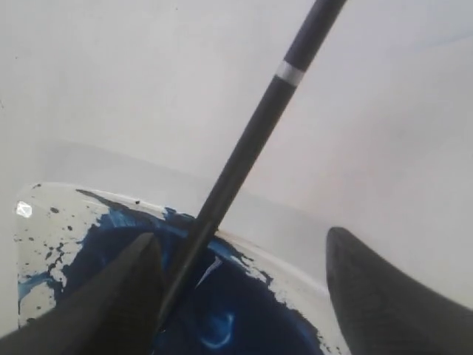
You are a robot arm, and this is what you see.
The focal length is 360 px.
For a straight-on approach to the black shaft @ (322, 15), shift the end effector 3.7 centimeters right and 7.8 centimeters up.
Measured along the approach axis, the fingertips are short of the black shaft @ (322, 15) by 6.9 centimeters.
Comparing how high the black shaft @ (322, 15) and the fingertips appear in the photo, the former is higher.
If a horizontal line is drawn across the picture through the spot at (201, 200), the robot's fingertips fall below it.
